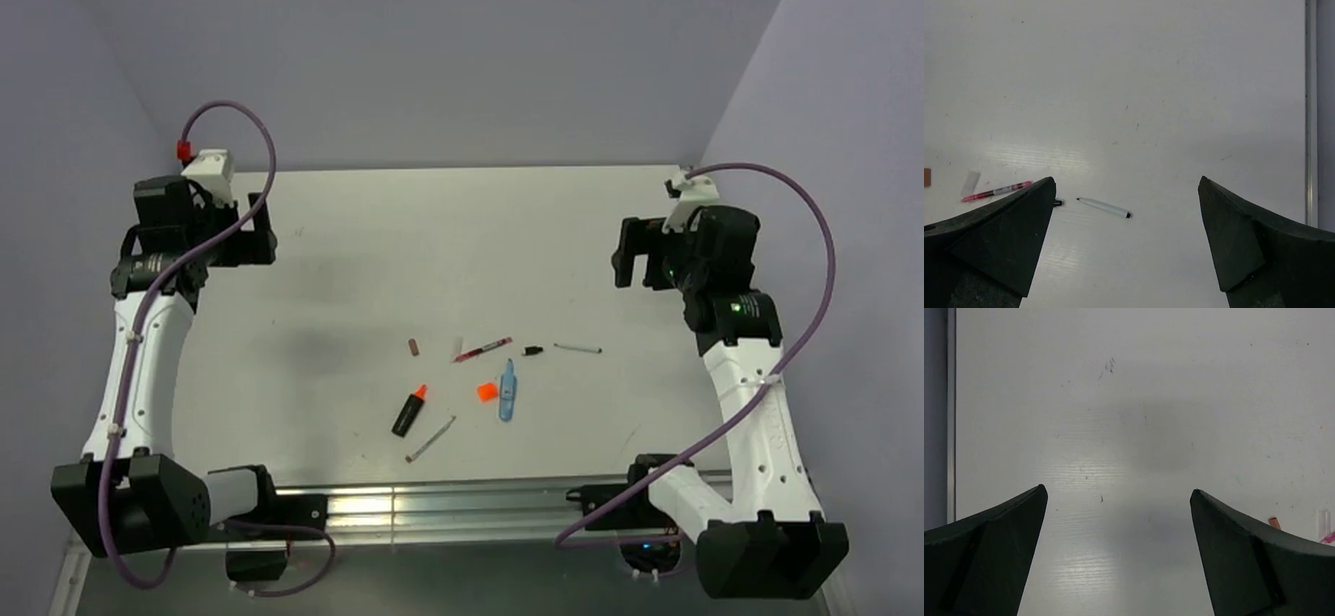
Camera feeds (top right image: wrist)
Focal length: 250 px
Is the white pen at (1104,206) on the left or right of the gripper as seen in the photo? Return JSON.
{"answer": "left"}
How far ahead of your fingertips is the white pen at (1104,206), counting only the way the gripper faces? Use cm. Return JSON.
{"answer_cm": 10.5}
